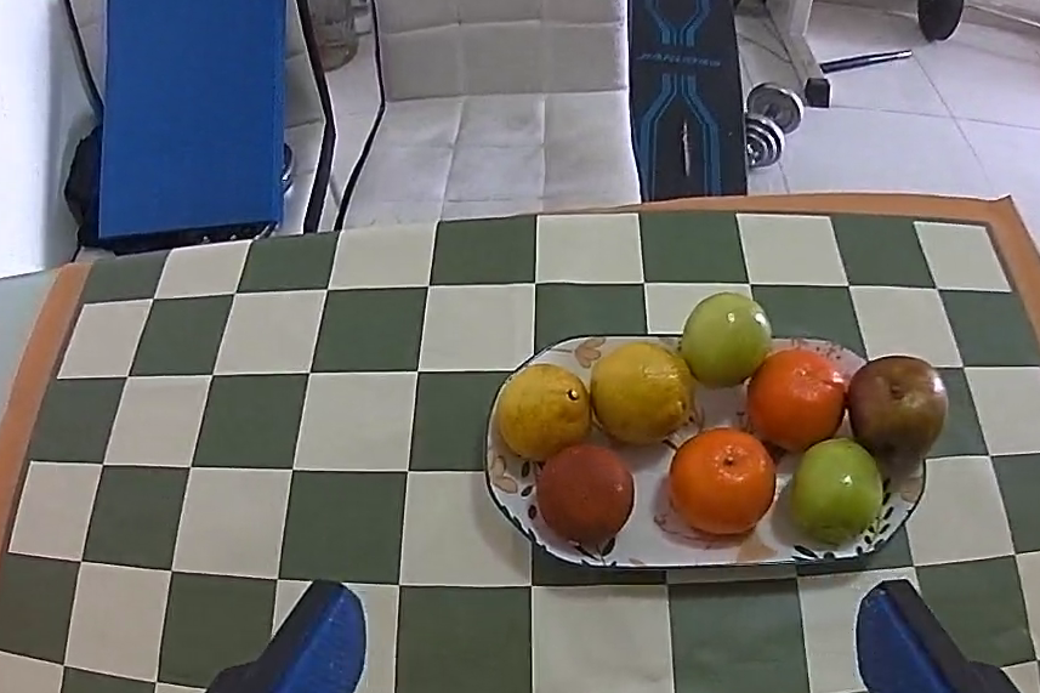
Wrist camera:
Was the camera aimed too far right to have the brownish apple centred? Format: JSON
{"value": "no"}
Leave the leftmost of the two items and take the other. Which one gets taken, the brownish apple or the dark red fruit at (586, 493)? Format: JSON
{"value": "the brownish apple"}
